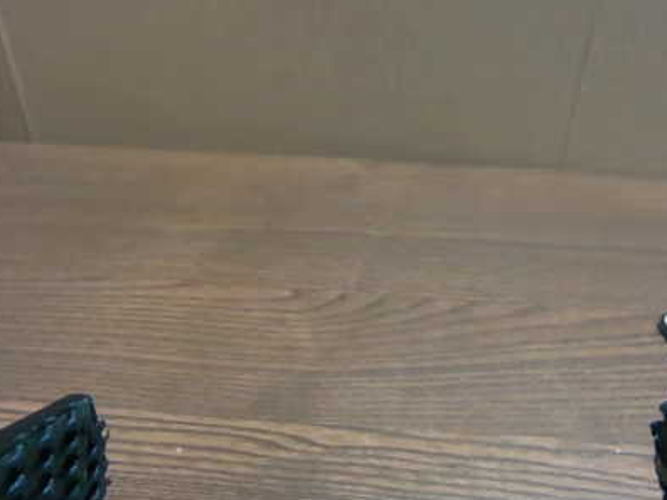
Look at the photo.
Along the camera's viewing axis, the brown cardboard wall @ (334, 31) is 22 inches out.
Along the camera's viewing axis, the point at (556, 342) is 14 inches out.
Along the camera's viewing axis, the point at (645, 108) is 22 inches out.
Along the camera's viewing axis, the point at (130, 384) is 13 inches out.
Along the camera's viewing axis, the point at (304, 9) is 22 inches out.
